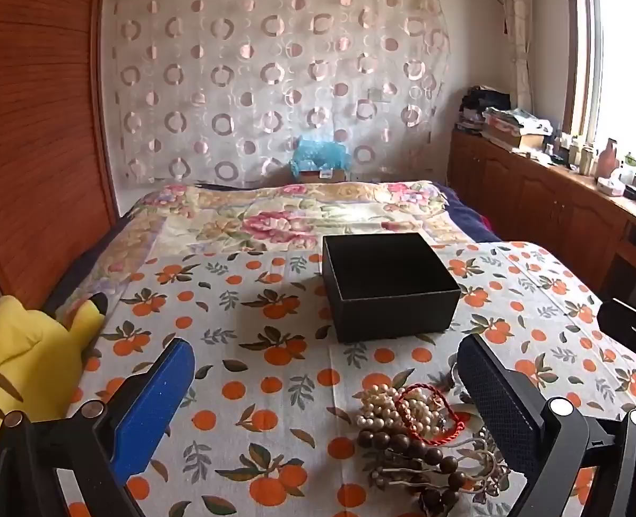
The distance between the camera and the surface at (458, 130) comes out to 6.8 feet.
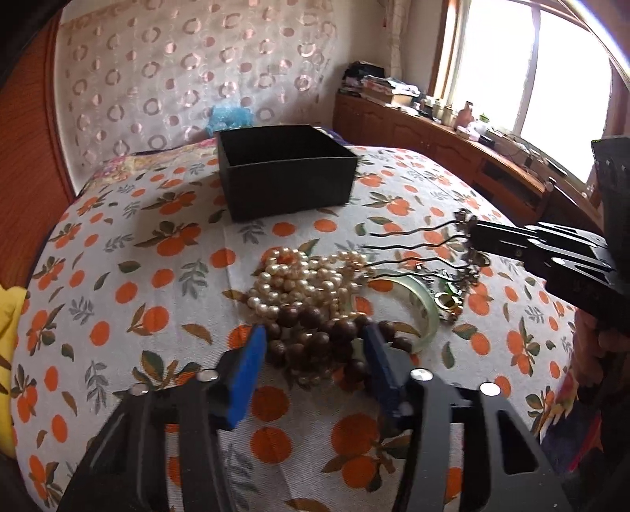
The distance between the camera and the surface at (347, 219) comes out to 0.8 feet.
